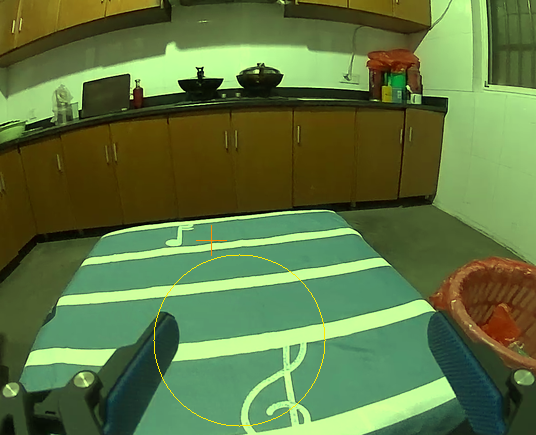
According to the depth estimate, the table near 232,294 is 41 cm from the camera.
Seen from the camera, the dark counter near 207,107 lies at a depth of 170 cm.
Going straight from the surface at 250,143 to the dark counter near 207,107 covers 35 cm.
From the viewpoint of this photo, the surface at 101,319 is 36 cm away.
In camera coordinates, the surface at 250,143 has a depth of 181 cm.
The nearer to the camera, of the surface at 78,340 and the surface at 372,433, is the surface at 372,433.
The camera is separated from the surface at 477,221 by 171 cm.
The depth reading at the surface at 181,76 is 208 cm.
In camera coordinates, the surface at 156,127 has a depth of 168 cm.
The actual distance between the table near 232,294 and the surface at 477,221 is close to 196 cm.
